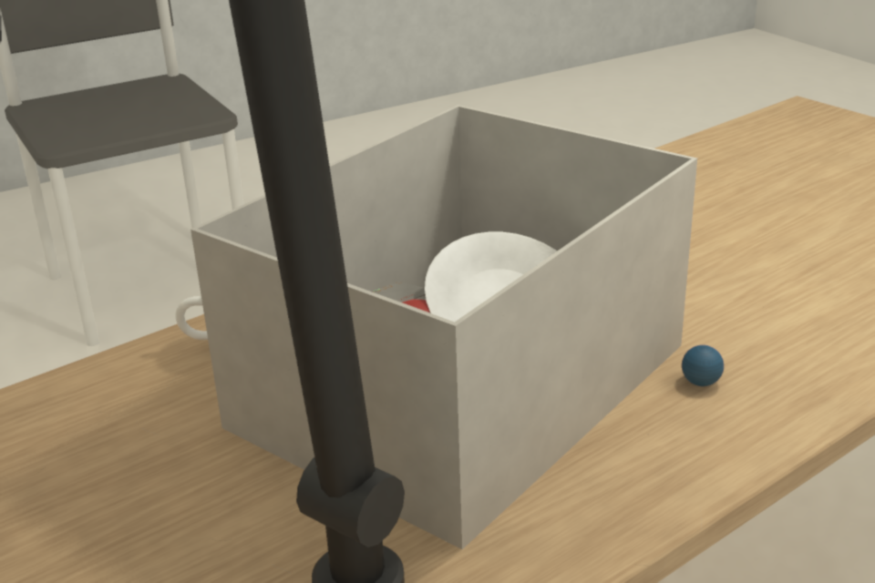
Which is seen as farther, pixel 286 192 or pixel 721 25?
pixel 721 25

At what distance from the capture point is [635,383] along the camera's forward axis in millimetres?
1119

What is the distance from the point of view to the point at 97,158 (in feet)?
7.48

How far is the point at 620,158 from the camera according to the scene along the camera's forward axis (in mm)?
1138

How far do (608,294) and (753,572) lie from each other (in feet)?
3.11

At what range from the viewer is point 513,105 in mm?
3794

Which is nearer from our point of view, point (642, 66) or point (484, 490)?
point (484, 490)

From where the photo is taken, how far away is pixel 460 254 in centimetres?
117.2

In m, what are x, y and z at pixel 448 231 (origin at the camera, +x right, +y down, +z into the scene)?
(0.014, -0.071, 1.300)

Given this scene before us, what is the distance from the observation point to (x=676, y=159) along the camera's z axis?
109.6cm

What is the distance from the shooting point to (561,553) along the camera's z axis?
0.91m

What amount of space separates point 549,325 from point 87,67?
105.08 inches

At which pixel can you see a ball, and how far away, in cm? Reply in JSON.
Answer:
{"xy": [703, 365], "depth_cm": 109.5}

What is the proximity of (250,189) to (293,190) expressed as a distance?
2611mm

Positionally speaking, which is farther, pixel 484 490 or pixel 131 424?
pixel 131 424

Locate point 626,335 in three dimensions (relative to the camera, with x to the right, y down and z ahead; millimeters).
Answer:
(186, 43, 1067)

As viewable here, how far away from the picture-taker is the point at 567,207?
1207mm

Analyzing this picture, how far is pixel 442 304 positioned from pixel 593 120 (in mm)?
2623
